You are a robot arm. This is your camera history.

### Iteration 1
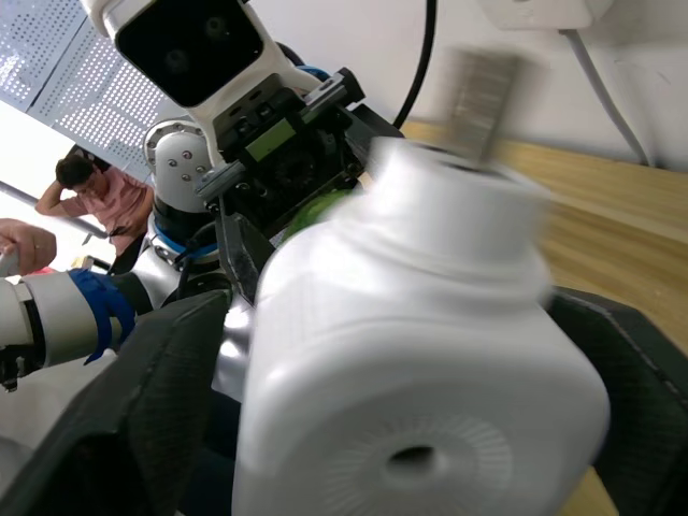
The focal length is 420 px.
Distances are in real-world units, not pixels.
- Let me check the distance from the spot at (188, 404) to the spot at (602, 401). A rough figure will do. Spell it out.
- Seven centimetres
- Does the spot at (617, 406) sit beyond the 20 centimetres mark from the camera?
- No
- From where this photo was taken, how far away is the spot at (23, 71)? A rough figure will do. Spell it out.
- Ninety-two centimetres

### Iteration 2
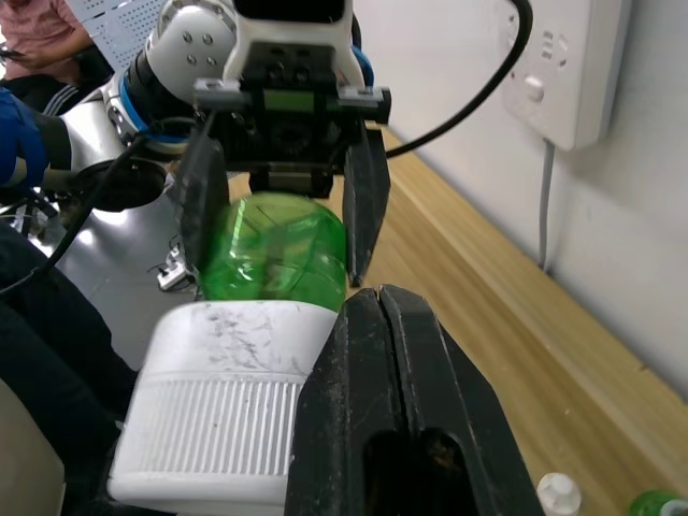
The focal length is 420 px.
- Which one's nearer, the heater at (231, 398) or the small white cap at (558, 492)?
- The heater
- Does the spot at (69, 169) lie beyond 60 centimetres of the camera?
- No

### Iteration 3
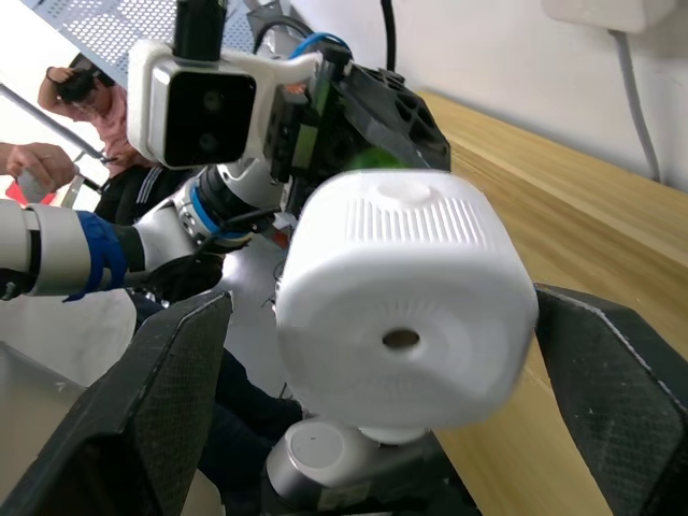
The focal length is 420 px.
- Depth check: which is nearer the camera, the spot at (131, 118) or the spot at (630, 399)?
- The spot at (630, 399)

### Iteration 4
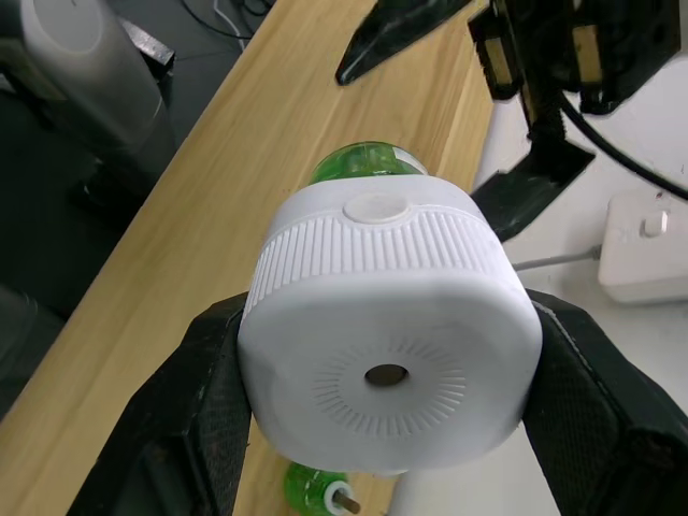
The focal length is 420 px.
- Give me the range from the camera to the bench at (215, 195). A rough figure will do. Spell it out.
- Thirty-four centimetres
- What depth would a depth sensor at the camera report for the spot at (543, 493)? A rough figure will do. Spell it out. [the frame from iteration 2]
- Thirty-one centimetres
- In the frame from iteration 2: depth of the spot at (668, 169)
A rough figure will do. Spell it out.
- Twenty-six centimetres

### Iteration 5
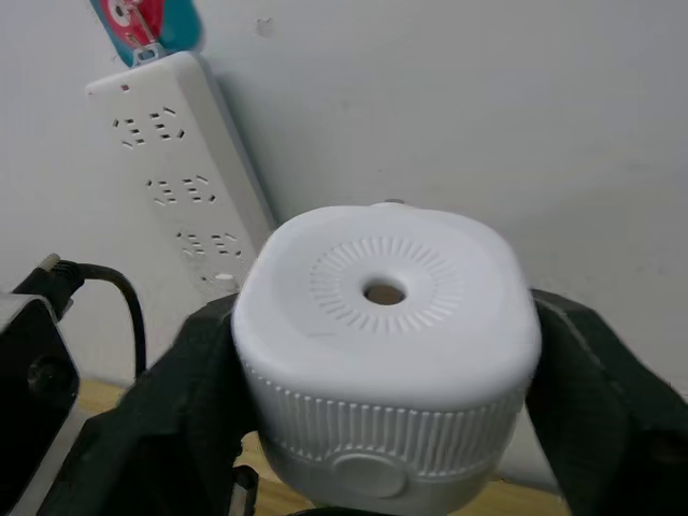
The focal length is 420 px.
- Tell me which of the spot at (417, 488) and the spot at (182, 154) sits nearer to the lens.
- The spot at (417, 488)

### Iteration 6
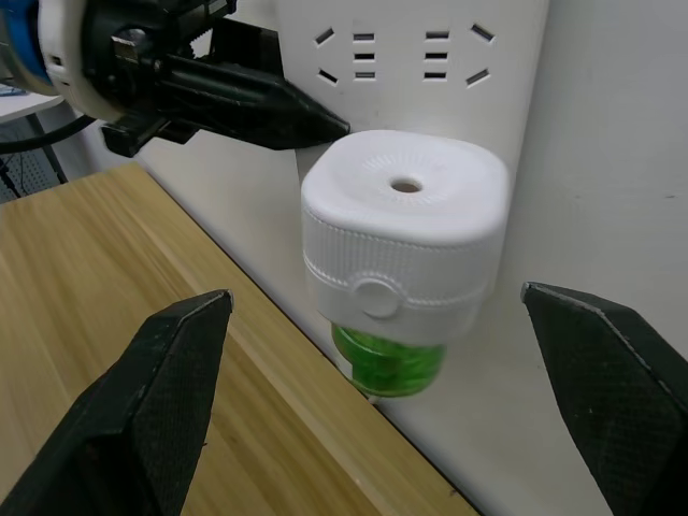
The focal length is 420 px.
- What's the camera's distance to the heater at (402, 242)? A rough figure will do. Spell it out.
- Ten centimetres
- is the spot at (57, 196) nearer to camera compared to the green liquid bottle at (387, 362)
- No
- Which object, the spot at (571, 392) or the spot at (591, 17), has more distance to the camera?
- The spot at (591, 17)
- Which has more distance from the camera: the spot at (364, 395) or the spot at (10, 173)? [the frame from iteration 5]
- The spot at (10, 173)
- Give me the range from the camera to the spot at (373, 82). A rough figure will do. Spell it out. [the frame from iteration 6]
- Fifteen centimetres
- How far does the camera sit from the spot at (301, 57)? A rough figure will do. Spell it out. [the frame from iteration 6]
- Fifteen centimetres
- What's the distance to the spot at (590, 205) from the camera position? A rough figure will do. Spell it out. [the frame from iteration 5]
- Twenty-one centimetres
